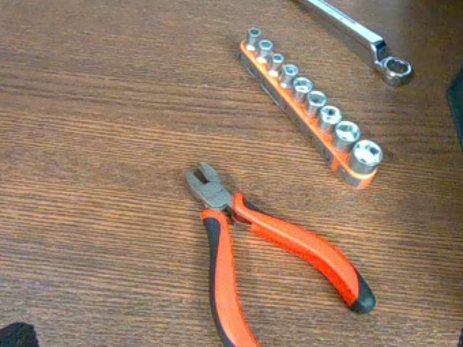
Operator: Which half of the photo should I crop off to remove the wrench at (394, 67), right or left?
Robot: Right
Operator: Suppose a robot labels objects in order along a horizontal pass, and the wrench at (394, 67) gets a later label than the pliers at (228, 206). Did it start at the left or right?
Robot: Left
Operator: Which has less clearance from the photo's bottom edge, the wrench at (394, 67) or the pliers at (228, 206)?
Robot: The pliers
